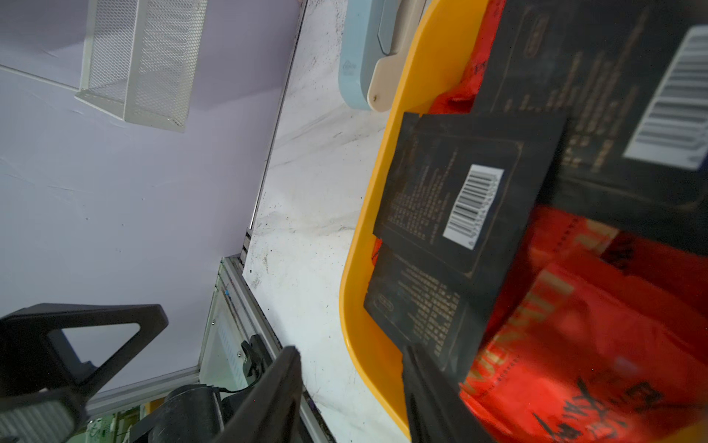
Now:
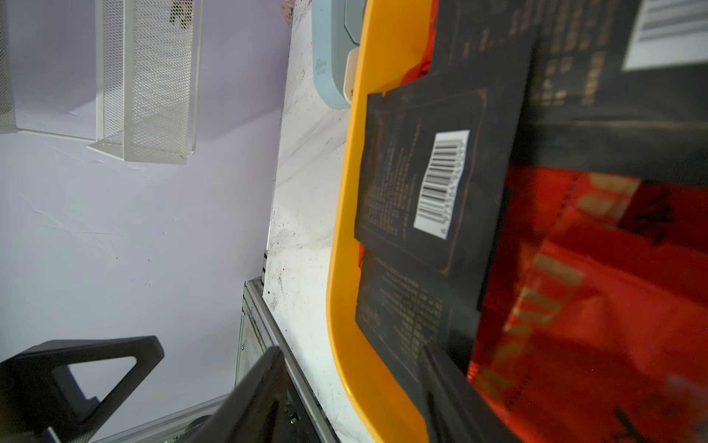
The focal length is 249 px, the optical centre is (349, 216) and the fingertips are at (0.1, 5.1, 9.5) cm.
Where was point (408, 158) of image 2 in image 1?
[443, 178]
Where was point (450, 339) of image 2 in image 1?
[463, 326]
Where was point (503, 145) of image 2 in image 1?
[531, 189]
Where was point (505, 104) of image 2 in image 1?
[537, 159]
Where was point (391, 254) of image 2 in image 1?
[414, 254]
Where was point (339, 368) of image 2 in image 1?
[348, 346]
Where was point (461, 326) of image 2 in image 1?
[474, 317]
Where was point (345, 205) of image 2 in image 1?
[370, 204]
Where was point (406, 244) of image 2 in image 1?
[433, 248]
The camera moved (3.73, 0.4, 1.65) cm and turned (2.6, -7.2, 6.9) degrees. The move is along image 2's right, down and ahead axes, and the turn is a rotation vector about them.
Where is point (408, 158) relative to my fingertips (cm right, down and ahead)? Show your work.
In image 1: (443, 178)
Lens distortion: small
Corrected for the turn = (443, 178) rotated by (-2.6, 7.2, -6.9) degrees = (475, 174)
Disparity in x = 475 - 408 = 67 px
Pixels from centre = 475 - 349 = 126 px
Depth = (focal length · move right - pixels from centre · move ahead) / disparity = (249 · 3.73 - 126 · 1.65) / 67 = (928.77 - 207.9) / 67 = 720.87 / 67 = 10.8 cm
Right of the camera ≈ 2.6 cm
Down from the camera ≈ -2.3 cm
From the fingertips = (right, down, depth) - fingertips = (2.6, -2.3, 10.8) - (0.1, 5.1, 9.5) = (2.5, -7.4, 1.3) cm
Is that point where the fingertips would close? no
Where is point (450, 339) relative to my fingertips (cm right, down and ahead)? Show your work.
In image 1: (463, 326)
Lens distortion: small
Corrected for the turn = (463, 326) rotated by (-2.6, 7.2, -6.9) degrees = (521, 331)
Disparity in x = 521 - 450 = 71 px
Pixels from centre = 521 - 349 = 172 px
Depth = (focal length · move right - pixels from centre · move ahead) / disparity = (249 · 3.73 - 172 · 1.65) / 71 = (928.77 - 283.8) / 71 = 644.97 / 71 = 9.1 cm
Right of the camera ≈ 3.7 cm
Down from the camera ≈ 4.2 cm
From the fingertips = (right, down, depth) - fingertips = (3.7, 4.2, 9.1) - (0.1, 5.1, 9.5) = (3.6, -0.9, -0.4) cm
Is that point where the fingertips would close? maybe
